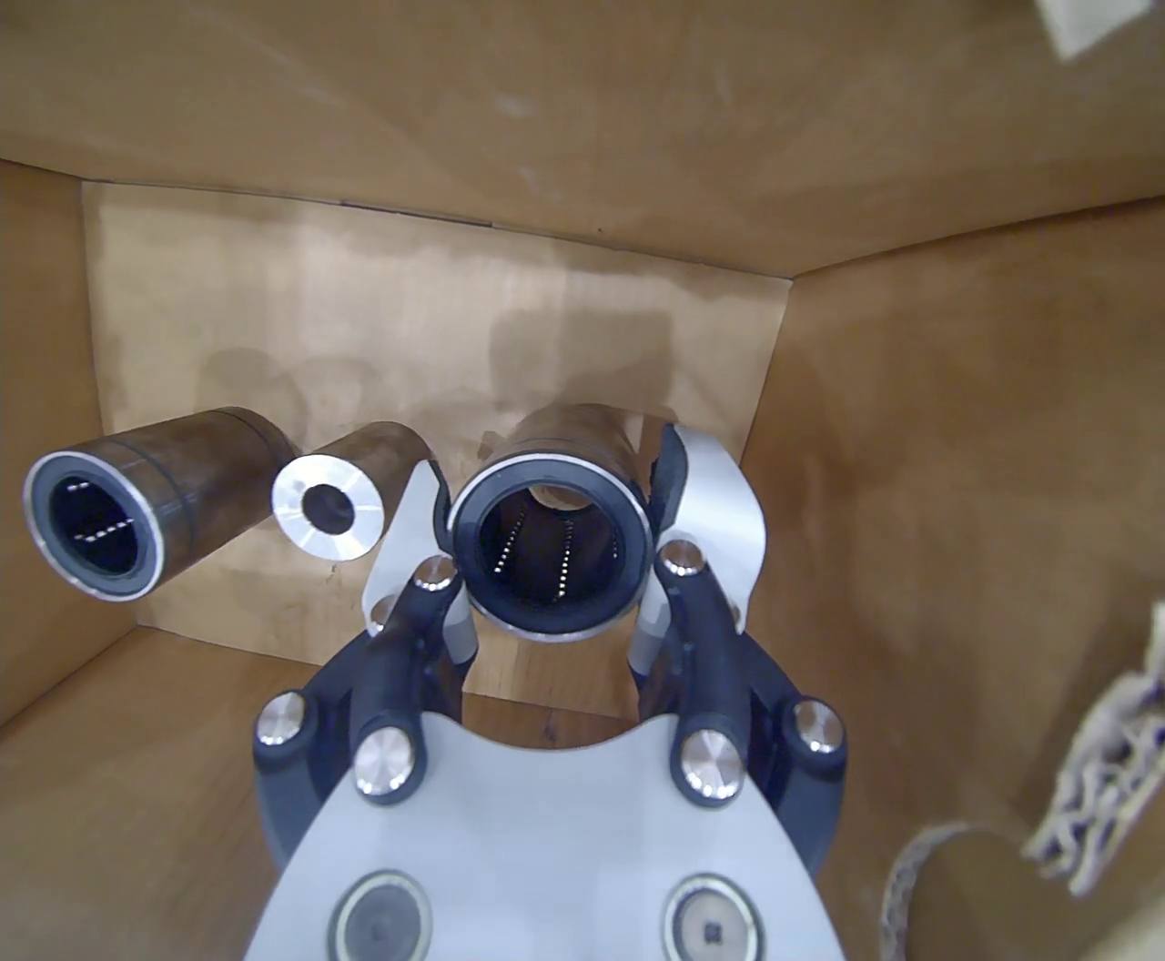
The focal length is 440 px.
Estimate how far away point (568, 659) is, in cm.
21.1
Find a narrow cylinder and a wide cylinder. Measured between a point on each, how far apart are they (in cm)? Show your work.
Narrow cylinder: pixel (328, 505), depth ≈ 14.6 cm
Wide cylinder: pixel (96, 513), depth ≈ 13.8 cm
Difference across the image ≈ 7.9 cm
Depth difference = 14.6 - 13.8 = 0.8 cm
Straight-line distance = sqrt(difference across the image^2 + depth difference^2) = sqrt(7.9^2 + 0.8^2) = 7.9 cm
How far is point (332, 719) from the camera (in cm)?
7.2
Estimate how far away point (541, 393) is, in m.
0.173
